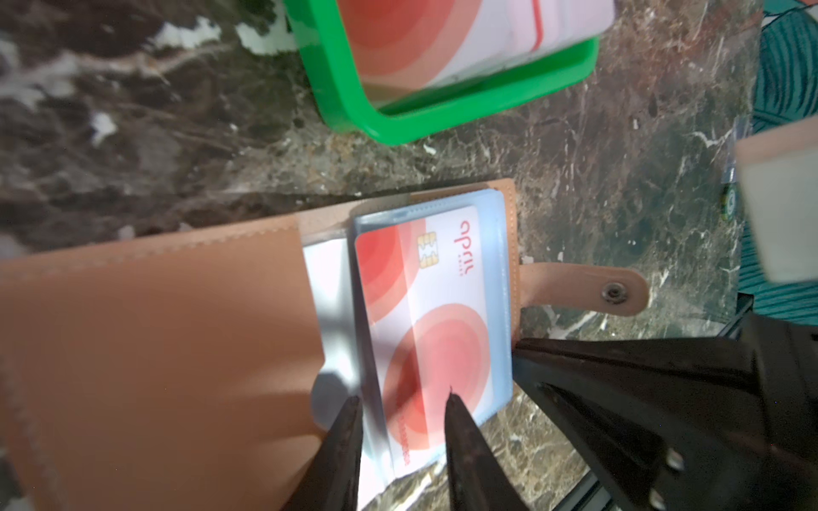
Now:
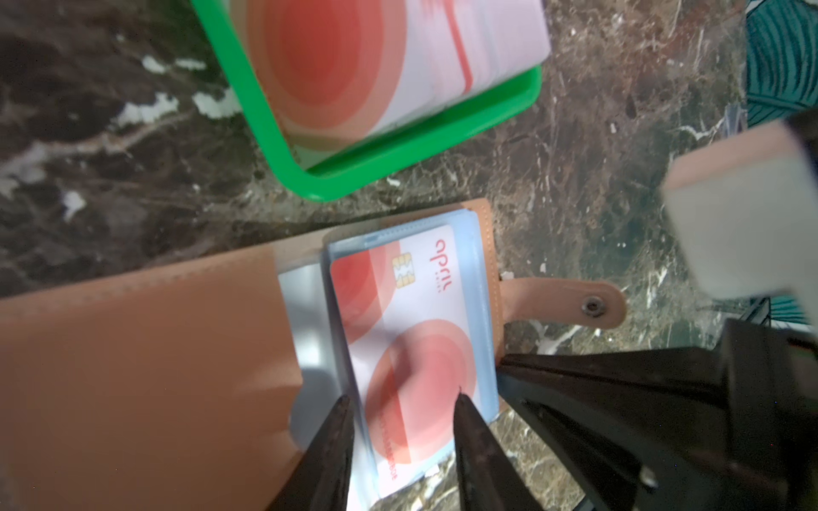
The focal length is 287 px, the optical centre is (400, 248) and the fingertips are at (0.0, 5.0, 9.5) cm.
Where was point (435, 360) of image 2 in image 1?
[452, 345]
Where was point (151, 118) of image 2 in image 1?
[191, 44]
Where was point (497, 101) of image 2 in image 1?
[552, 69]
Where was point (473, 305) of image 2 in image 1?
[493, 291]
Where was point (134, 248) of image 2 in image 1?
[166, 185]
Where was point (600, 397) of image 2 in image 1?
[625, 382]
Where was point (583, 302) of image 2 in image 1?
[604, 289]
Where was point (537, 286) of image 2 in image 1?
[556, 271]
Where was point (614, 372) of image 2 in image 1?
[638, 357]
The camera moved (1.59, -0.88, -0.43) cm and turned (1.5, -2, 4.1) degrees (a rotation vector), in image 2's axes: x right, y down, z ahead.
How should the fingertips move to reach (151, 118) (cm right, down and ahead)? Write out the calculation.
Same point in image 1: (191, 44)
Lens distortion: small
Corrected for the turn = (191, 44) rotated by (-1.5, 2, -4.1) degrees = (196, 74)
Parallax in x = 196 - 151 = 45 px
Pixels from centre = 196 - 400 = -204 px
Depth = (focal length * move right - pixels from centre * move ahead) / parallax = (287 * 1.59 - (-204) * (-0.43)) / 45 = (456.33 - 87.72) / 45 = 368.61 / 45 = 8.2 cm
Right of the camera ~ -7.1 cm
Down from the camera ~ -3.5 cm
Offset = (right, down, depth) - fingertips = (-7.1, -3.5, 8.2) - (0.0, 5.0, 9.5) = (-7.1, -8.5, -1.3) cm
Between the fingers? no
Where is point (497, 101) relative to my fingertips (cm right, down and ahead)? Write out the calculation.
Same point in image 1: (552, 69)
Lens distortion: small
Corrected for the turn = (552, 69) rotated by (-1.5, 2, -4.1) degrees = (549, 65)
Parallax in x = 549 - 497 = 52 px
Pixels from centre = 549 - 400 = 149 px
Depth = (focal length * move right - pixels from centre * move ahead) / parallax = (287 * 1.59 - 149 * (-0.43)) / 52 = (456.33 - (-64.07)) / 52 = 520.4 / 52 = 10.0 cm
Right of the camera ~ 3.4 cm
Down from the camera ~ -4.8 cm
Offset = (right, down, depth) - fingertips = (3.4, -4.8, 10.0) - (0.0, 5.0, 9.5) = (3.4, -9.8, 0.5) cm
Between the fingers? no
